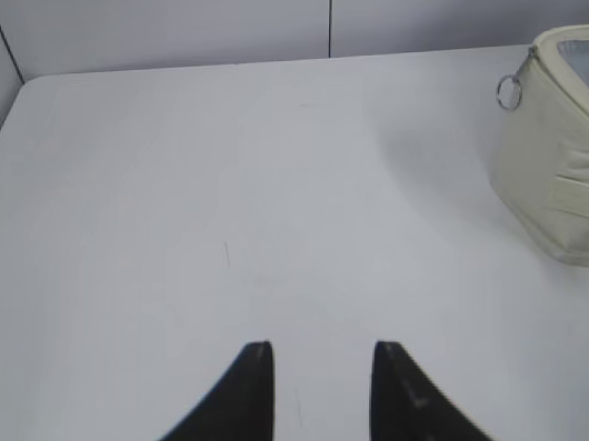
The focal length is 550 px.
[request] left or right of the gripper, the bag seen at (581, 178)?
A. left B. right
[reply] B
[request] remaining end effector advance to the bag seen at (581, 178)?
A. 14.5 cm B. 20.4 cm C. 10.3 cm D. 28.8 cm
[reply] D
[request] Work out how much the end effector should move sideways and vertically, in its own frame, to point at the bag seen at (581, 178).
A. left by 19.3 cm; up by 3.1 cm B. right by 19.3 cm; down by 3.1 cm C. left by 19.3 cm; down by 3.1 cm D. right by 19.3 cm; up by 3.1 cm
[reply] B
